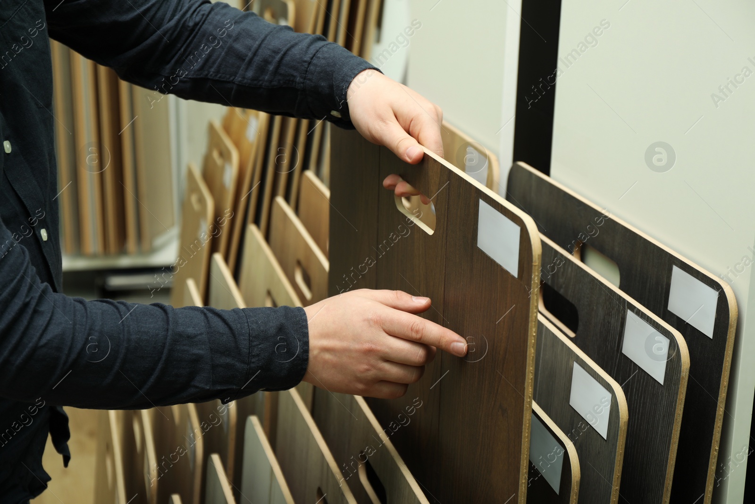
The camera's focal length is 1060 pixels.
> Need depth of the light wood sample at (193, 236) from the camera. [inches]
66.3
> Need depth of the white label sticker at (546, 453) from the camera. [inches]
36.0
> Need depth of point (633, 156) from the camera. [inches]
37.8
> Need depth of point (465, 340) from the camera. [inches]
34.7
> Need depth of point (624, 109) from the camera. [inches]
38.0
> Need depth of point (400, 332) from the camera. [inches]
35.1
